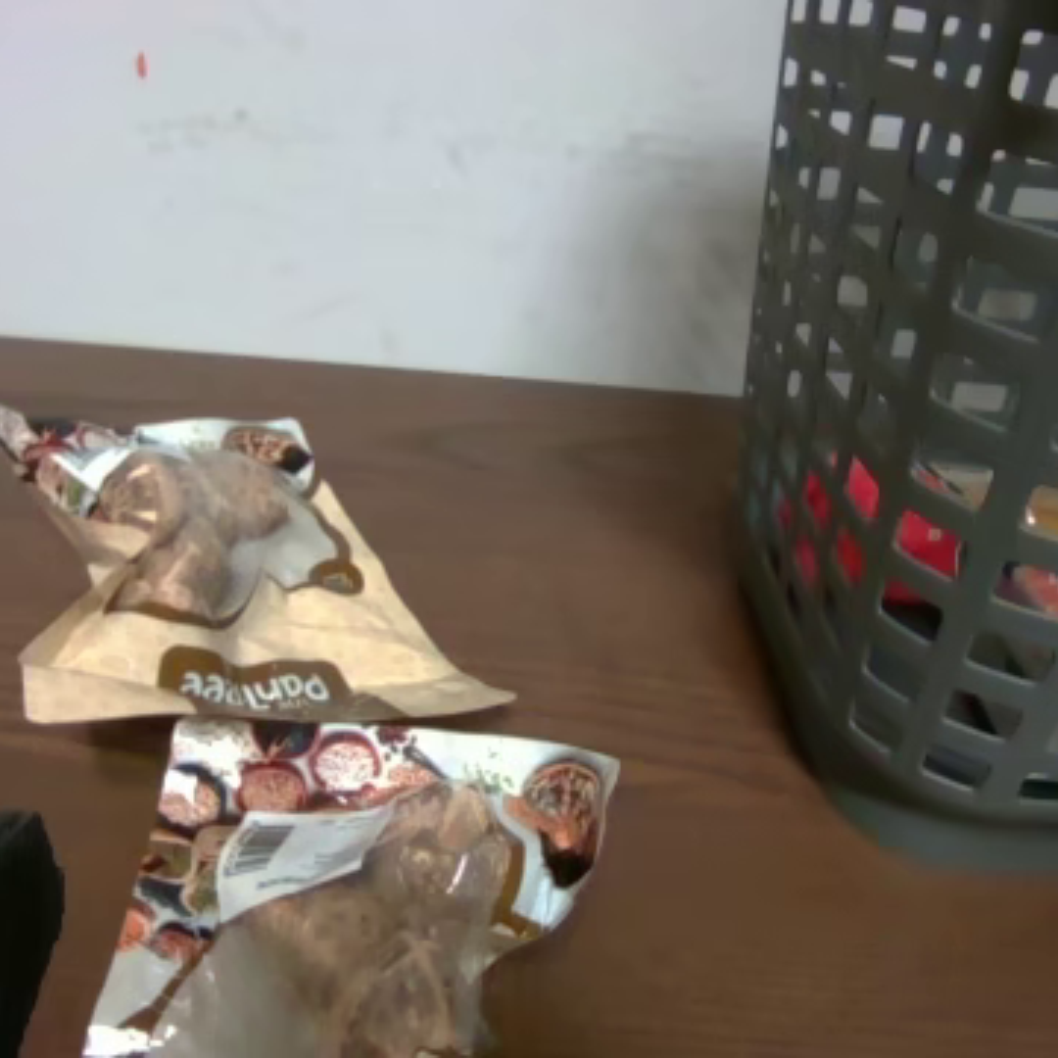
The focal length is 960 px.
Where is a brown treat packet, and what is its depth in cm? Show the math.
Position in the image: (315, 936)
Endpoints: (137, 888), (575, 899)
Apparent span = sqrt((575 - 137)^2 + (899 - 888)^2) = 438 px
Physical span ≈ 12.1 cm
Distance = focal length * physical span / apparent span = 960 * 12.1 / 438 = 26.5 cm
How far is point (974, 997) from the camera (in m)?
0.272
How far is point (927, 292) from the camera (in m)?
0.232
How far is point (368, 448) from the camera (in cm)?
52.3
